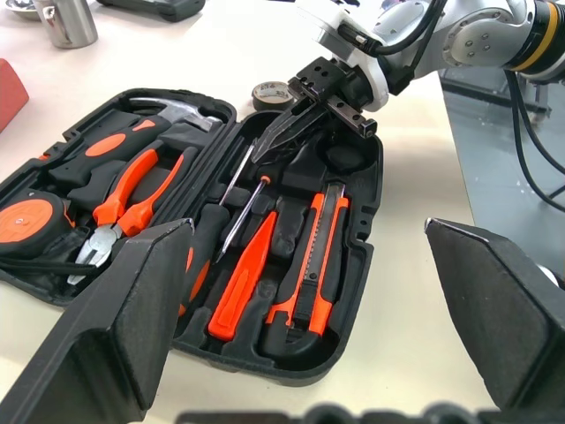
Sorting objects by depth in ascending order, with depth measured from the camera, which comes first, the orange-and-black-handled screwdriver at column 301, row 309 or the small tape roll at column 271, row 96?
The orange-and-black-handled screwdriver.
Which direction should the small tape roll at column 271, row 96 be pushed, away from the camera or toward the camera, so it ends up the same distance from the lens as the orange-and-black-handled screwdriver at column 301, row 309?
Toward the camera.
